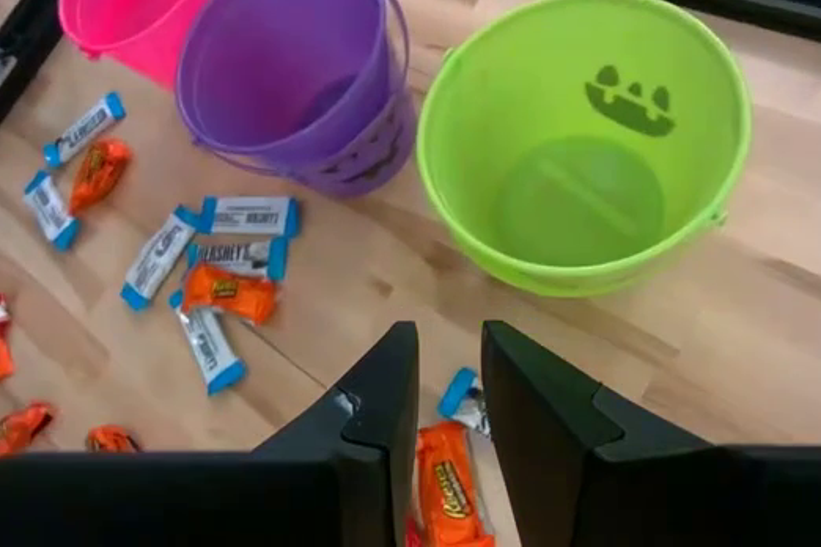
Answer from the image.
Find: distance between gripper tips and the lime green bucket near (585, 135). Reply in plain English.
Distance from the fingertips to the lime green bucket near (585, 135): 0.28 meters.
